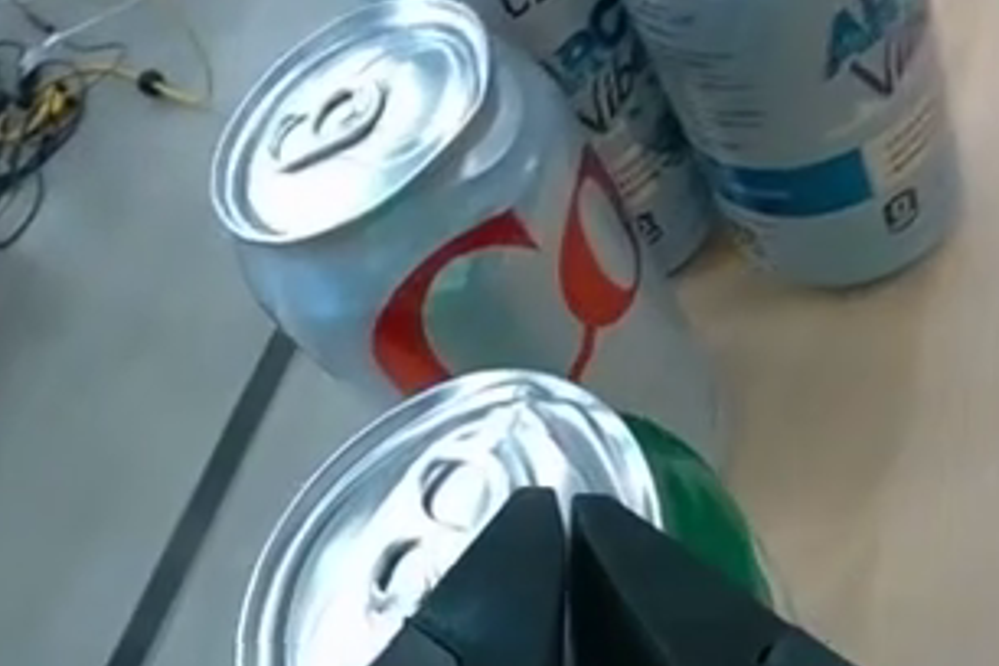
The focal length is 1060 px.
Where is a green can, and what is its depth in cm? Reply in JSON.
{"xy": [507, 429], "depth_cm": 13.0}
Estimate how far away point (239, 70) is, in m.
2.35
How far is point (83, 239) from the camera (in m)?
2.29
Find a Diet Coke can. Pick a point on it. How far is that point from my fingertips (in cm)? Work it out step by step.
Where the fingertips would meet: pixel (567, 537), depth ≈ 11.0 cm
Diet Coke can: pixel (419, 210), depth ≈ 15.9 cm
Ahead = object depth - fingertip depth = 15.9 - 11.0 = 4.9 cm
Right of the fingertips ≈ -1.8 cm
Down from the fingertips ≈ -4.0 cm
Distance = √(ahead² + right² + down²) = √(4.9² + (-1.8)² + (-4.0)²) = 6.6 cm
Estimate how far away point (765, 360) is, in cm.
25.5
